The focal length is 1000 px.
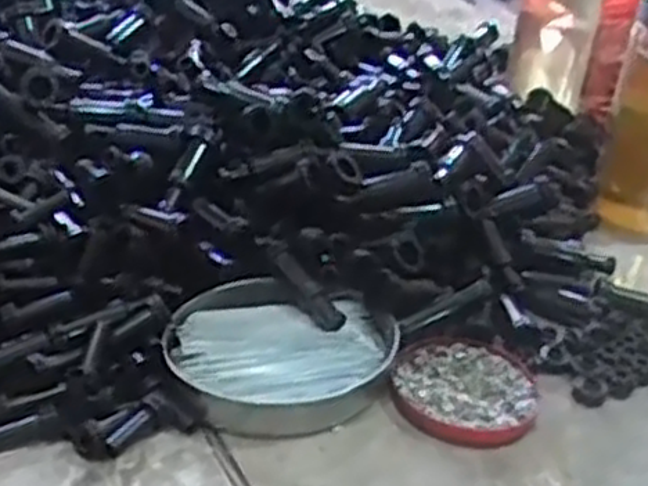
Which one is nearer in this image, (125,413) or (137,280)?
(125,413)

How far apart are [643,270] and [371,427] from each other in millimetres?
290

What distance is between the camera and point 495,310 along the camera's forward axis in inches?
24.12

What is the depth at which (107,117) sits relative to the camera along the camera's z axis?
2.111 ft

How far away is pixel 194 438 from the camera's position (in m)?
0.519

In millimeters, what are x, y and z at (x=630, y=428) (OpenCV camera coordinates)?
(170, 103, 567)

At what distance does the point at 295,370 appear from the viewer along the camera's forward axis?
550mm

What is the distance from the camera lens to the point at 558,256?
2.172ft

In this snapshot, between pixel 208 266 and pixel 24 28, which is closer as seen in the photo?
pixel 208 266

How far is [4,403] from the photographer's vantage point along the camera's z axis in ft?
1.642

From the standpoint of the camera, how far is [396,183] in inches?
24.97

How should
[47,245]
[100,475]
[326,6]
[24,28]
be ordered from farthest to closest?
[326,6] → [24,28] → [47,245] → [100,475]

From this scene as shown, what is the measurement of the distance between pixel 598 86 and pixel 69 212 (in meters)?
0.493

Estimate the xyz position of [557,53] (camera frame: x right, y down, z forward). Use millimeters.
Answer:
(197, -160, 863)

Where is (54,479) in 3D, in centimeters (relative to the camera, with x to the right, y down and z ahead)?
(-13.2, 11.6, 48.3)

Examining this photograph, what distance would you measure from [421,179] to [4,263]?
0.261 metres

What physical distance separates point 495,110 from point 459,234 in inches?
6.69

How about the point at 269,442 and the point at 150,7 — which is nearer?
the point at 269,442

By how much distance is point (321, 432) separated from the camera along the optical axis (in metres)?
0.537

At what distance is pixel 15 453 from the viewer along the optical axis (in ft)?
1.619

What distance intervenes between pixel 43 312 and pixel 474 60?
49.5 centimetres

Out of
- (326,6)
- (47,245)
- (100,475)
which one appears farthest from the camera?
(326,6)

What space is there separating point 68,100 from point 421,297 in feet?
0.868
